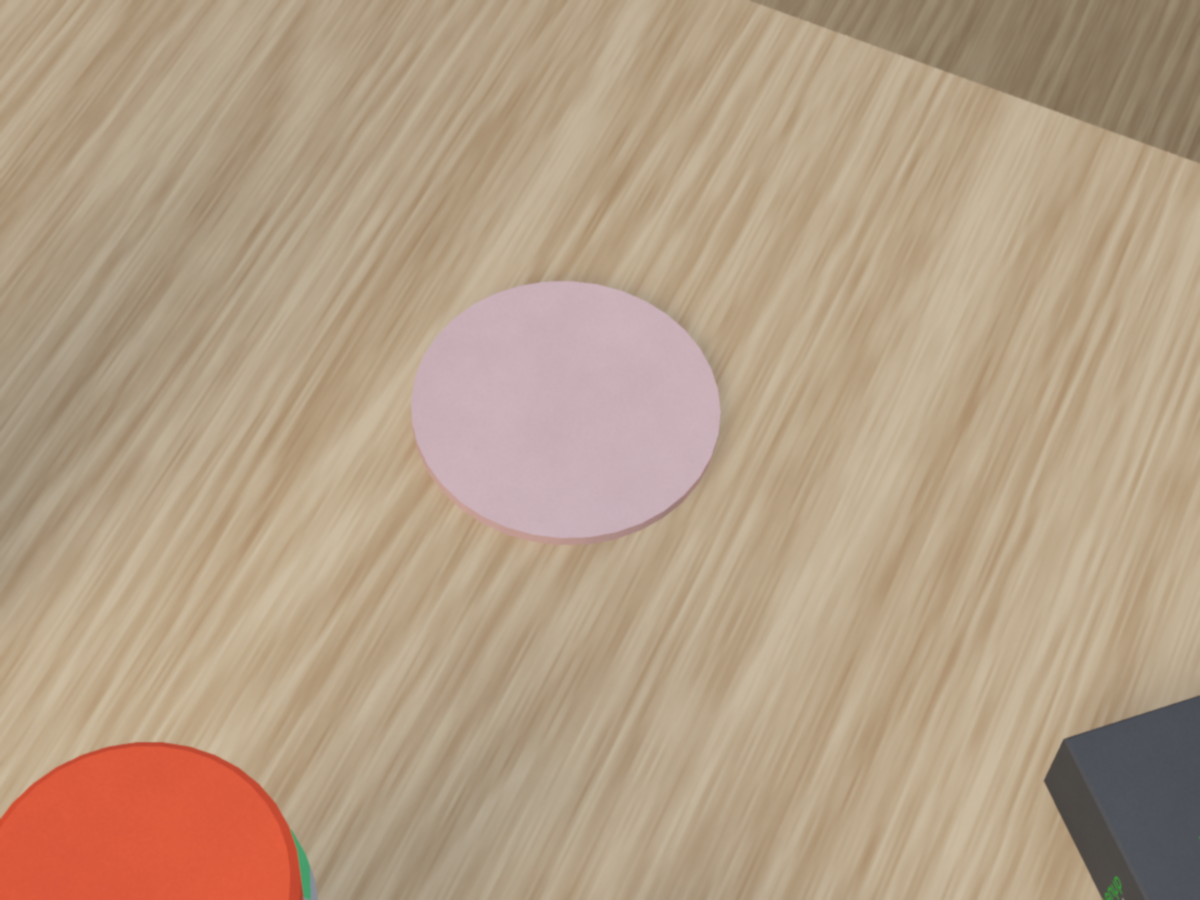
Depth estimate for the point at column 603, row 522, please.
[A] 26.9 inches
[B] 16.8 inches
[C] 68.9 inches
[D] 43.0 inches
Answer:
A
How far does the camera sit from the point at column 443, row 343?
[A] 69.3 inches
[B] 28.1 inches
[C] 44.1 inches
[D] 108.8 inches
Answer:
B
Compute the norm of the vector from the point at column 298, row 614 to the coaster @ column 565, row 413.
[A] 3.9 inches
[B] 2.5 inches
Answer:
A
From where this photo was taken, how far away is the point at column 298, row 614?
[A] 73.6 inches
[B] 43.9 inches
[C] 15.6 inches
[D] 26.2 inches
Answer:
D
In this picture, how far from the camera is the coaster @ column 565, row 413?
[A] 14.6 inches
[B] 27.6 inches
Answer:
B
Work out how far the point at column 9, row 799 is from the camera's viewpoint.
[A] 24.9 inches
[B] 44.9 inches
[C] 13.8 inches
Answer:
A
What distance separates the point at column 958, row 536 from the camera?
[A] 27.2 inches
[B] 58.5 inches
[C] 126.1 inches
[D] 12.6 inches
Answer:
A
What depth would a depth sensor at the camera report for the point at column 559, row 476?
[A] 57.5 inches
[B] 12.8 inches
[C] 27.2 inches
Answer:
C
